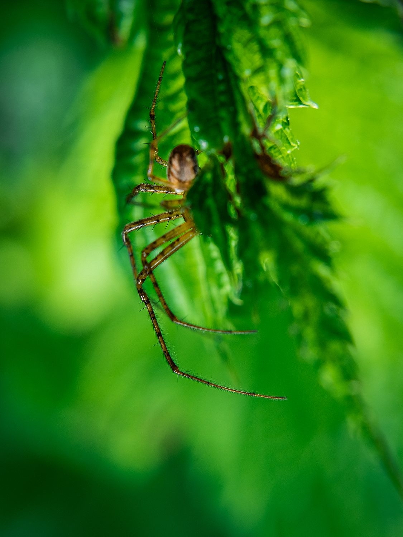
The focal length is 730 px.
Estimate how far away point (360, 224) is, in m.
0.064
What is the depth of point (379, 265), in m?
0.066
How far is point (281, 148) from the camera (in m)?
0.045
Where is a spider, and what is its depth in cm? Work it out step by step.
Pixel: (178, 236)
Edges: (162, 64), (192, 378)
Apparent size = sqrt((192 - 162)^2 + (378 - 64)^2) = 315 px
Physical size: about 2.5 cm
Distance from the camera = focal length * physical size / apparent size = 730 * 2.5 / 315 = 5.8 cm
